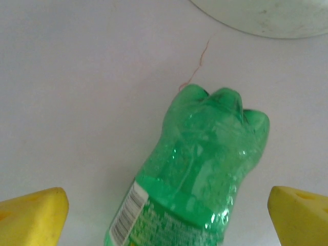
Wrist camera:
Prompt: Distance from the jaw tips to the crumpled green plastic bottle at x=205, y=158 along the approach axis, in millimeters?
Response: 13 mm

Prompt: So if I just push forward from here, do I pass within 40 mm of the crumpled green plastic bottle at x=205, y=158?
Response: yep

